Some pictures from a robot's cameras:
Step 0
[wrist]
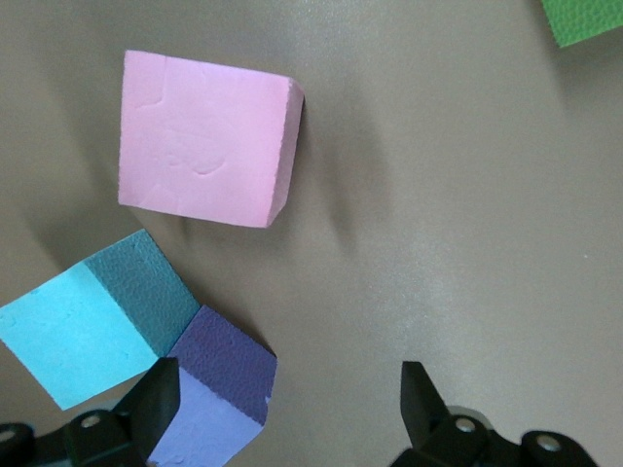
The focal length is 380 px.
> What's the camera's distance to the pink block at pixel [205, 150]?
Around 149 millimetres.
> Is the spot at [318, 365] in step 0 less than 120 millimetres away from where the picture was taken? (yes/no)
No
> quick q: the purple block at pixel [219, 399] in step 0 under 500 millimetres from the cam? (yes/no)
Yes
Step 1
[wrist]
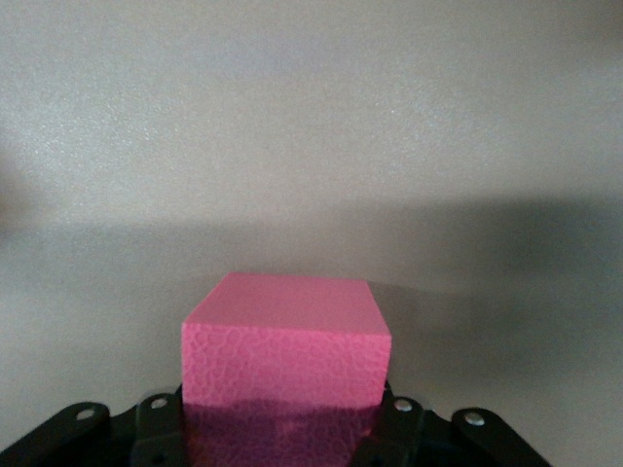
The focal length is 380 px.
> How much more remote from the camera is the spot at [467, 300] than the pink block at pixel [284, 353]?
53 millimetres, approximately.
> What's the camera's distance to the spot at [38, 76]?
150 millimetres.
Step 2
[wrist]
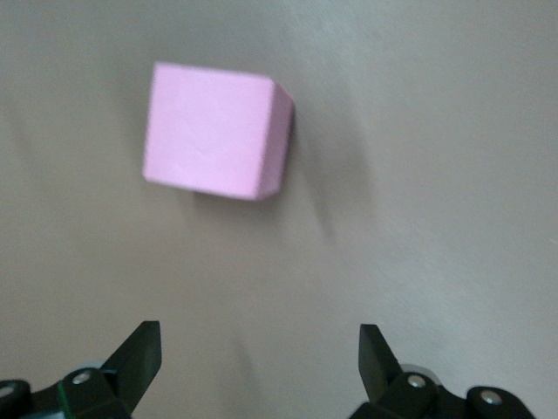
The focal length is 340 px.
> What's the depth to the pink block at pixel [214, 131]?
About 172 millimetres from the camera.
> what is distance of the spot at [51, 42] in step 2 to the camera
Around 244 millimetres.
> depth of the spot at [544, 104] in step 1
I'd say 151 millimetres.
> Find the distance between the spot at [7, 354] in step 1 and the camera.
166 millimetres, roughly.
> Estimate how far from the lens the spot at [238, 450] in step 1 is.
Roughly 116 millimetres from the viewpoint.
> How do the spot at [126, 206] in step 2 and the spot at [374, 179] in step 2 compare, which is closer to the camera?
The spot at [374, 179] in step 2 is in front.
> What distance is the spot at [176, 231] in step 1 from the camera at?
The camera is 159 millimetres from the spot at [176, 231] in step 1.
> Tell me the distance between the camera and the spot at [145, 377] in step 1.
Somewhere near 168 millimetres.
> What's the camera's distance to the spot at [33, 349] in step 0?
I'd estimate 178 millimetres.
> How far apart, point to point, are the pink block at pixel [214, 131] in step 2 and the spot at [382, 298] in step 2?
approx 155 millimetres
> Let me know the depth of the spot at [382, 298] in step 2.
230 millimetres from the camera.
